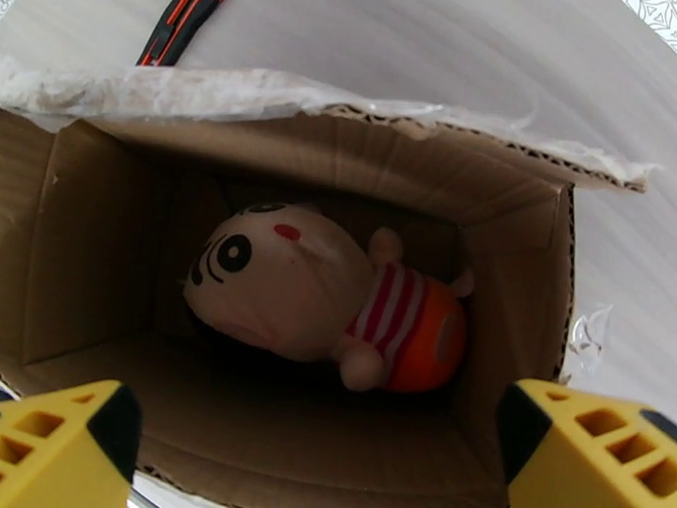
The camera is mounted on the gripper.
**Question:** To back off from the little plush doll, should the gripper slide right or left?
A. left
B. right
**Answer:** B. right

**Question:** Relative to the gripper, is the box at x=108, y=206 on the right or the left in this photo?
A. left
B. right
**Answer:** A. left

